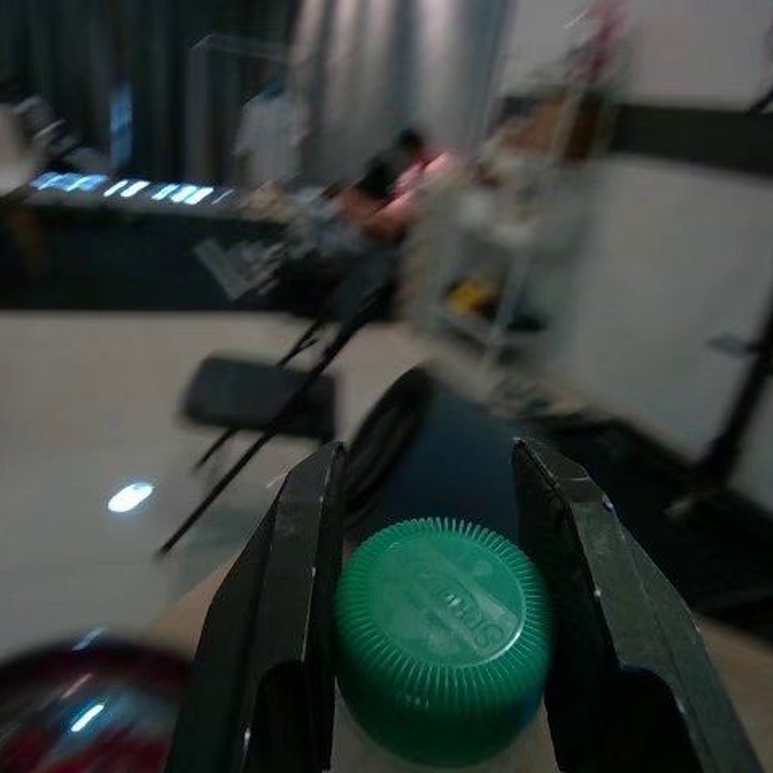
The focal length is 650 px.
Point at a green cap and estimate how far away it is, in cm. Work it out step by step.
Pixel: (442, 628)
Endpoints: (338, 642), (551, 642)
Size in the image = 551 - 338 = 213 px
Actual size ~ 2.5 cm
Distance = focal length * actual size / size in the image = 650 * 2.5 / 213 = 7.6 cm
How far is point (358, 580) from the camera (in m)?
0.081
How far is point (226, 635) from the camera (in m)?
0.069
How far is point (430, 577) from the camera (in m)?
0.080
